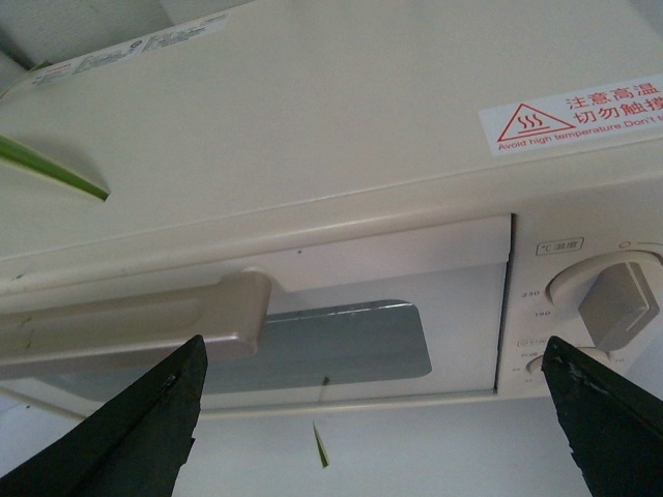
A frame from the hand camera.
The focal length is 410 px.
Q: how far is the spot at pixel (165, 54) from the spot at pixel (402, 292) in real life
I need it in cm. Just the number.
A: 19.5
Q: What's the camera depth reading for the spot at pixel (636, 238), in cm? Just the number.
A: 11.9
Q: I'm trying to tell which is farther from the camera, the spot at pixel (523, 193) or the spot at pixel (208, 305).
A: spot at pixel (208, 305)
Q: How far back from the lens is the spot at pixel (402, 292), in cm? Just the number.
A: 14.8
